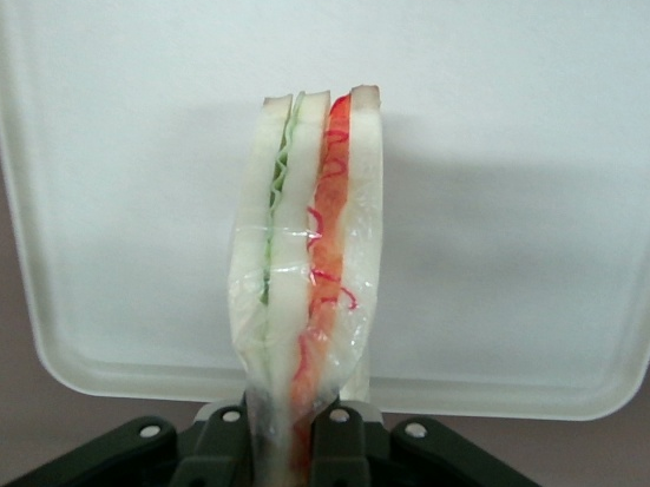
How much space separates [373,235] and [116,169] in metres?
0.18

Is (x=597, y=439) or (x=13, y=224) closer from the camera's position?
(x=13, y=224)

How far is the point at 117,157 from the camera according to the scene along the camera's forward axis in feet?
0.83

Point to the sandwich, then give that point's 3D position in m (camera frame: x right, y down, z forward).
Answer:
[307,262], at (-0.005, 0.006, 0.142)

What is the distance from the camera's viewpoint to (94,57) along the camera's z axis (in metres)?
0.23

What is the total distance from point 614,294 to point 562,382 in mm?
68

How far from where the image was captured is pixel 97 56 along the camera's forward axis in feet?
0.77

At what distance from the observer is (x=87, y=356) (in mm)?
300

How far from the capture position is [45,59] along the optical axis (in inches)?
9.28

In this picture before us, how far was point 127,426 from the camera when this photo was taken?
0.11 m

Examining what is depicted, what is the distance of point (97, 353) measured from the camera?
299mm

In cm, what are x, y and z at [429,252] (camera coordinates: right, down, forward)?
(6.2, 0.5, 26.8)

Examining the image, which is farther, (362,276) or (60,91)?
(60,91)

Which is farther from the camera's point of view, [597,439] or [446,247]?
[597,439]

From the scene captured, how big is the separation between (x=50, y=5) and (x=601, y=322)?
356 millimetres

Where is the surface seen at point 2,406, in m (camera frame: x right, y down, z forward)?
(-0.220, 0.111, 0.317)

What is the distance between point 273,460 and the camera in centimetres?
12.3

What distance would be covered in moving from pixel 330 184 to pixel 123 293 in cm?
18.6
